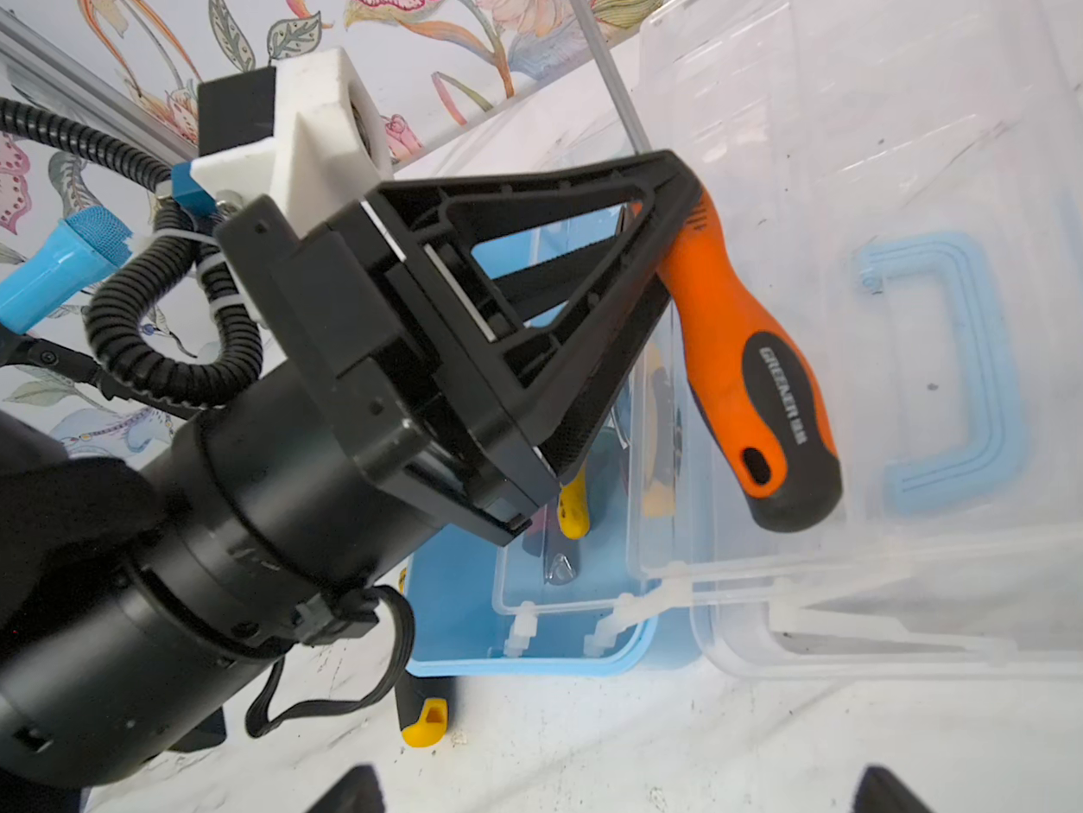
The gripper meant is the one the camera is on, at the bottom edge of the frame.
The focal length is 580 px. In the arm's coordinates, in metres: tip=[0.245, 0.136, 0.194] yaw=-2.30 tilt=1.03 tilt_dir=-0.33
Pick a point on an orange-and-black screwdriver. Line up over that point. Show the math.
Orange-and-black screwdriver: pixel (752, 381)
Spot straight below the gripper: (855, 780)
Gap right in the picture ~ 0.021 m (measured in the arm's xy plane; from this camera angle, the point appears left of the landing spot)
Gap up in the picture ~ 0.090 m
Picture right, in the arm's axes = (cos(yaw), sin(yaw)) = (cos(-2.30), sin(-2.30)) = (-0.666, -0.746)
Picture up, in the arm's axes = (-sin(yaw), cos(yaw)) = (0.746, -0.666)
Move = gap right * picture right + gap up * picture up = 0.021 * (-0.666, -0.746) + 0.090 * (0.746, -0.666) = (0.053, -0.076) m
New position = tip + move = (0.245, 0.136) + (0.053, -0.076) = (0.298, 0.060) m
Length of the move = sqrt(0.053**2 + (-0.076)**2) = 0.093 m
Lined up to begin with (within 0.02 m)? 0.093 >= 0.02, so no
